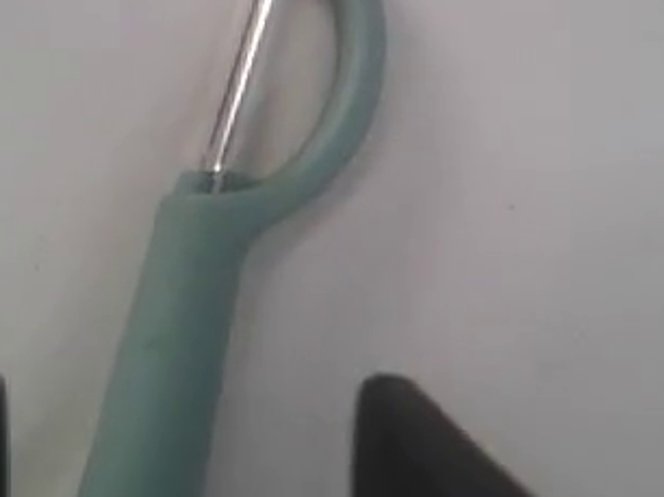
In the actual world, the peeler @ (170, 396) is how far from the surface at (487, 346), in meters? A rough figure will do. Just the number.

0.07

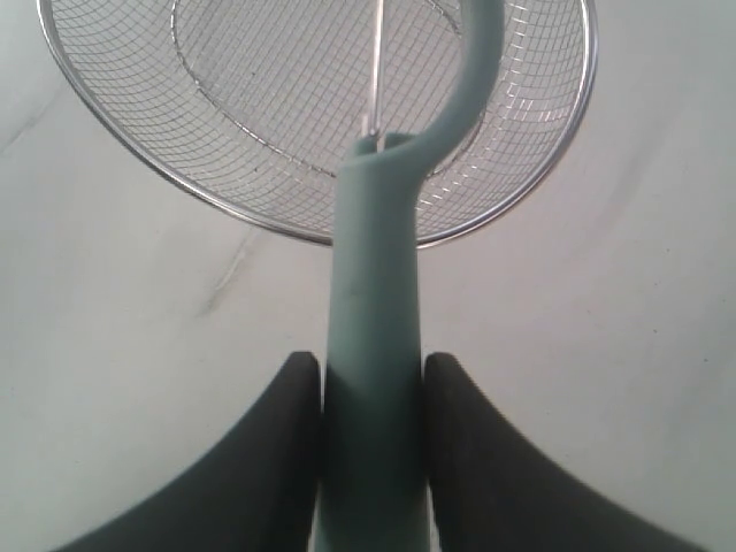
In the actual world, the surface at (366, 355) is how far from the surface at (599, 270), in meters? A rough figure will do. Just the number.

0.23

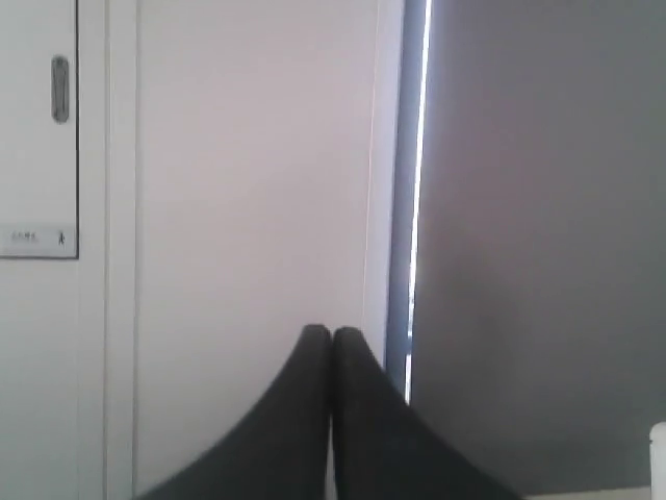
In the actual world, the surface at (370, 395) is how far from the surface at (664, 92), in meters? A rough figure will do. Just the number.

0.27

